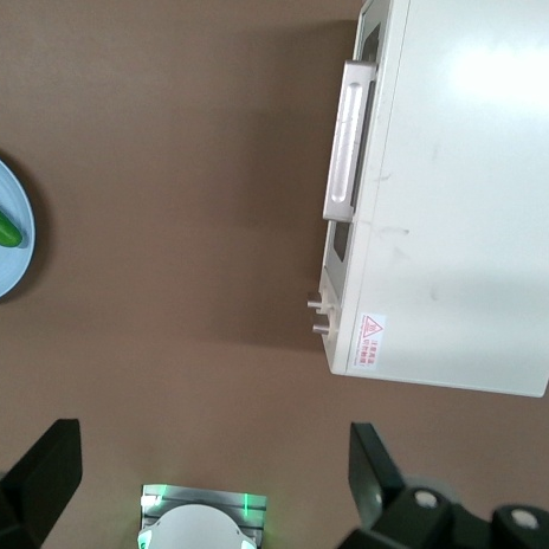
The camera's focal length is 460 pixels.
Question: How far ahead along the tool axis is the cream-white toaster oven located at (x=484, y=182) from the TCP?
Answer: Something like 23.6 cm.

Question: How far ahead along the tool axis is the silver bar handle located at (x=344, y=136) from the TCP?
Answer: Something like 25.3 cm.

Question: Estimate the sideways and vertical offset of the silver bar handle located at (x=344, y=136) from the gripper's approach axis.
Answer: The sideways and vertical offset from the gripper's axis to the silver bar handle located at (x=344, y=136) is 8.7 cm to the right and 13.2 cm up.

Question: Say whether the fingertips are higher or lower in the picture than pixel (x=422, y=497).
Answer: The fingertips are higher in the picture.

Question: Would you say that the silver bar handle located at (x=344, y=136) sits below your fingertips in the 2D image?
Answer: No.

